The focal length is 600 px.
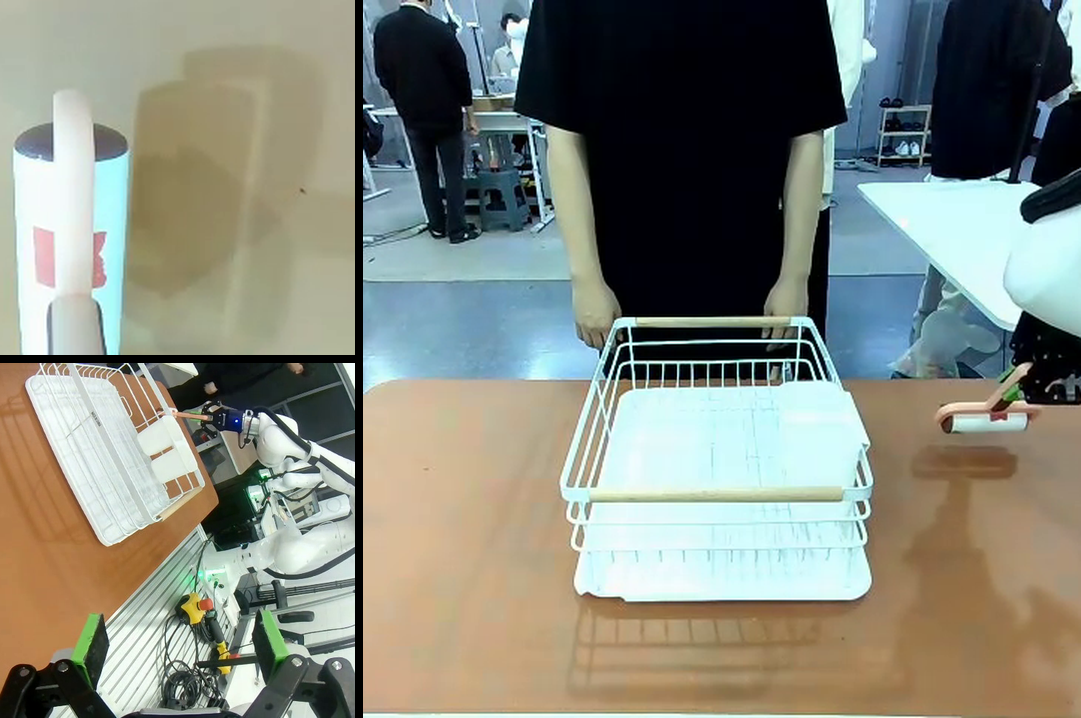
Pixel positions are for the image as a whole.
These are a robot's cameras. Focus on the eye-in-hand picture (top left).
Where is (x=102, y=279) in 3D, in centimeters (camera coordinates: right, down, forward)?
(-2.3, 3.1, 18.2)

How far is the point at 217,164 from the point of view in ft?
0.812

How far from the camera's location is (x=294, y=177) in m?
0.236

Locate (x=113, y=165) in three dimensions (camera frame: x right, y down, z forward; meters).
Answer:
(-0.019, -0.004, 0.181)

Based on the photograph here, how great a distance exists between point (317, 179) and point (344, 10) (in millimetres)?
65

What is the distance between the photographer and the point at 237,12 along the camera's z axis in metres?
0.226

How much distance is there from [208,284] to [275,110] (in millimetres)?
84

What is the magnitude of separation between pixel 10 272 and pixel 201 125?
0.135 metres

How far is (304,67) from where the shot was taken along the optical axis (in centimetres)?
22.2

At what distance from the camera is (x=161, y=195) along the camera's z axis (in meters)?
0.262

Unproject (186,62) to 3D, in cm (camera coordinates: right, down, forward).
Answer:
(0.4, -4.6, 24.0)

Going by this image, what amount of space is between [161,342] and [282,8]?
162 mm

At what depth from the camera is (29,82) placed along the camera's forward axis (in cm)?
27.1

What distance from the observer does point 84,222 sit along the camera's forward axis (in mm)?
167

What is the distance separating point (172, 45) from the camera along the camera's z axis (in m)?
0.240

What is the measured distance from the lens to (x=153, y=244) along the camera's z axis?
0.270 metres
